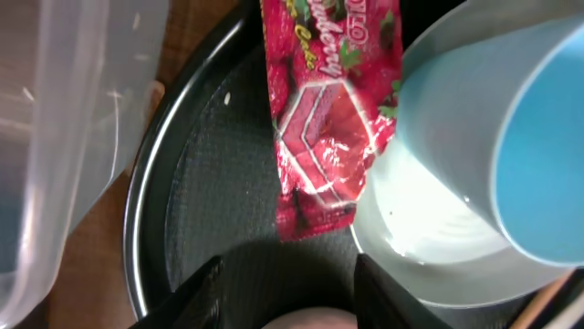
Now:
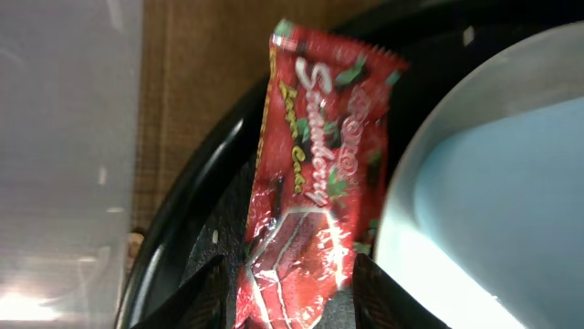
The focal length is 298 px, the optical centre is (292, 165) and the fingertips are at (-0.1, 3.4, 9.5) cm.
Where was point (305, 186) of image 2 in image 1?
[318, 62]
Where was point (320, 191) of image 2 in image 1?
[334, 64]
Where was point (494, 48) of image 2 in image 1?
out of view
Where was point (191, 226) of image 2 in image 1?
[206, 87]
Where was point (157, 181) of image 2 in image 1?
[182, 39]
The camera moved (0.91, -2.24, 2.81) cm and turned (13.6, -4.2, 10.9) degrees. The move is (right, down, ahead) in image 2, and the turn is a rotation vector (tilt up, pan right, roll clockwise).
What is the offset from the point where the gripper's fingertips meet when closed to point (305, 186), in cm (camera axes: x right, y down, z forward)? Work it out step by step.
Same point in image 1: (318, 62)
Lens distortion: small
Without the rotation = (318, 62) rotated by (-13.6, 4.2, -10.9) degrees = (326, 131)
Parallax in y = 131 − 186 = -55 px
Pixels from centre = 131 − 165 = -34 px
Depth = (focal length × move down − pixels from centre × move ahead) / parallax = (298 × (-2.24) − (-34) × 2.81) / (-55) = (-667.52 − (-95.54)) / (-55) = -571.98 / (-55) = 10.4 cm
Right of the camera = (x − centre x) × depth / focal length = (305 − 292) × 10.4 / 298 = 0.5 cm
Down from the camera = (y − centre y) × depth / focal length = (186 − 165) × 10.4 / 298 = 0.7 cm
Offset = (right, down, depth) − fingertips = (0.5, 0.7, 10.4) − (-0.1, 3.4, 9.5) = (0.6, -2.7, 0.9) cm
Between the fingers? no
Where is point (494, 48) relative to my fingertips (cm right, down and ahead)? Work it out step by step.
Same point in image 1: out of view, so can't triangulate
Depth by eye ≈ 13.3 cm
Right of the camera = (x − centre x) × depth / focal length = (494 − 292) × 13.3 / 298 = 9.0 cm
Down from the camera = (y − centre y) × depth / focal length = (48 − 165) × 13.3 / 298 = -5.2 cm
Offset = (right, down, depth) − fingertips = (9.0, -5.2, 13.3) − (-0.1, 3.4, 9.5) = (9.1, -8.6, 3.8) cm
Between the fingers? no
